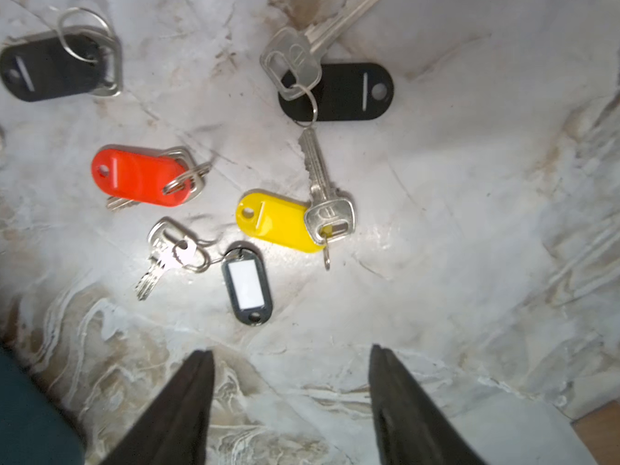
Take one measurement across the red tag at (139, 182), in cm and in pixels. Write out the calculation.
Real span ~ 2.2 cm
Opposite edges: (136, 200), (144, 155)
Apparent span = sqrt((144 - 136)**2 + (200 - 155)**2) = 46 px
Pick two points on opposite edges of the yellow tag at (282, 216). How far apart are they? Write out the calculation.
Real span ~ 2.2 cm
Opposite edges: (275, 243), (287, 200)
Apparent span = sqrt((287 - 275)**2 + (243 - 200)**2) = 45 px
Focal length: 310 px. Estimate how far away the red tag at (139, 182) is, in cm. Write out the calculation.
Depth = focal length * real span / apparent span = 310 * 2.2 / 46 = 14.8 cm
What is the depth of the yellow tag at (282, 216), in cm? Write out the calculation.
Depth = focal length * real span / apparent span = 310 * 2.2 / 45 = 15.2 cm
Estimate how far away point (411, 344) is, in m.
0.179
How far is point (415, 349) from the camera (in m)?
0.180
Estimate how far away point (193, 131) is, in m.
0.143
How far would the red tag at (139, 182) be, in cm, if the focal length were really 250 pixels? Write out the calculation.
Depth = focal length * real span / apparent span = 250 * 2.2 / 46 = 12.0 cm
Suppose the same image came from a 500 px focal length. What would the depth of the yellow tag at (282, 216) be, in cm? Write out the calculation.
Depth = focal length * real span / apparent span = 500 * 2.2 / 45 = 24.4 cm
